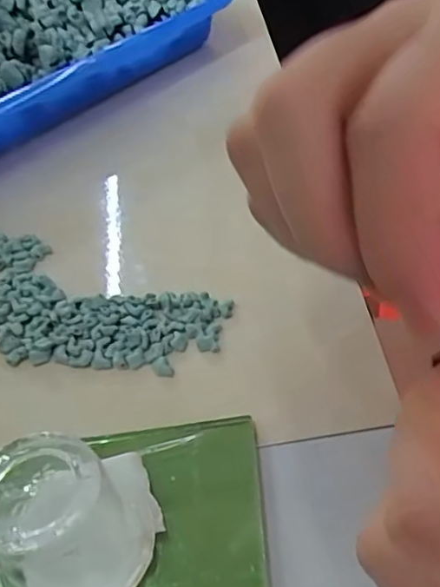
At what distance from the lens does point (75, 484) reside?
124 millimetres

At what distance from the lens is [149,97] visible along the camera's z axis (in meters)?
0.307

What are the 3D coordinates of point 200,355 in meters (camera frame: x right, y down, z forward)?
(-0.006, 0.023, 0.196)

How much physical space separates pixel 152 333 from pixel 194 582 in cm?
8.4

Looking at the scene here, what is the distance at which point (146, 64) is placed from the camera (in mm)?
310

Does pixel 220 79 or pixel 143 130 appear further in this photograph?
pixel 220 79

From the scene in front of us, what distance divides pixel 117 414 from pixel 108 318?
0.117 ft

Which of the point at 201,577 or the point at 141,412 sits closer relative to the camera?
the point at 201,577

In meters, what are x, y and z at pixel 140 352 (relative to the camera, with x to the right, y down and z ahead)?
(-0.025, 0.021, 0.195)

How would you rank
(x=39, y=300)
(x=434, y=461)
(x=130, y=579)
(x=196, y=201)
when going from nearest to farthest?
(x=434, y=461) → (x=130, y=579) → (x=39, y=300) → (x=196, y=201)

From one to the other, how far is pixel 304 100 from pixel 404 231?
0.103 ft

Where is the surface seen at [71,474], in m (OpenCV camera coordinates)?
(-0.031, 0.040, 0.126)

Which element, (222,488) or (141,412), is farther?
(141,412)

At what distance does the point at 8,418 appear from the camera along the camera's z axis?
7.29 inches

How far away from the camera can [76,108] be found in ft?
0.968

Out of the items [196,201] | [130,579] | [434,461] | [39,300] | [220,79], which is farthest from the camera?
[220,79]

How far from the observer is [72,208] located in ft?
0.820

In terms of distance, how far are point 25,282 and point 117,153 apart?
0.279 ft

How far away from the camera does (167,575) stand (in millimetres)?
142

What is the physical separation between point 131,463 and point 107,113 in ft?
0.625

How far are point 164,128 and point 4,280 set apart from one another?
0.110 meters

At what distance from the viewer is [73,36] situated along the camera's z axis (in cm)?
29.9

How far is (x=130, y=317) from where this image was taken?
0.204m
